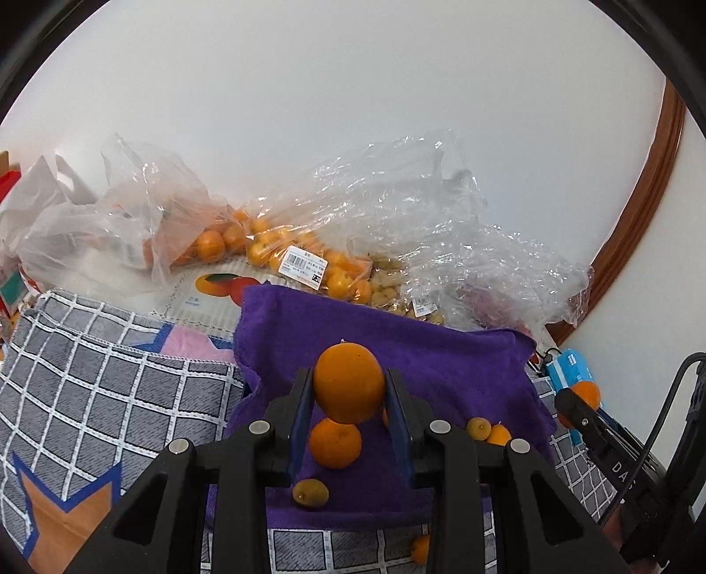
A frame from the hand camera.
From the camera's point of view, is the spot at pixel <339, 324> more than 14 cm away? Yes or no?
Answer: yes
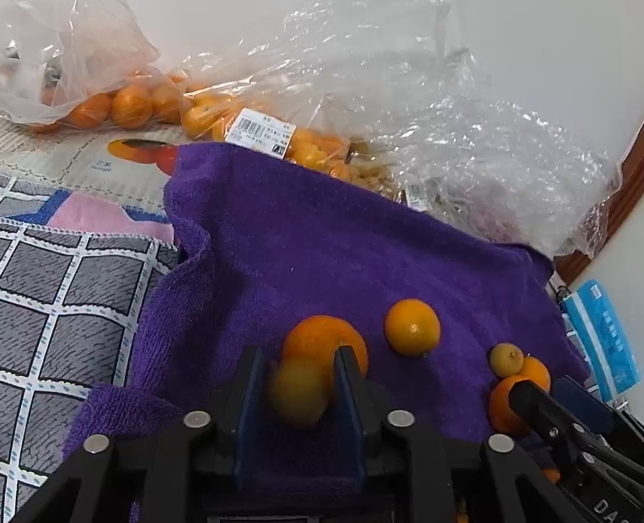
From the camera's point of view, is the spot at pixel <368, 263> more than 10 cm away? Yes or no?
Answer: yes
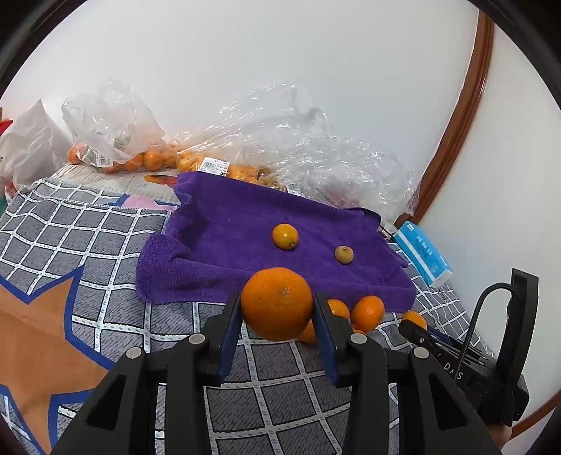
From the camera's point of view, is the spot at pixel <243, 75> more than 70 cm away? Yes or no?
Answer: no
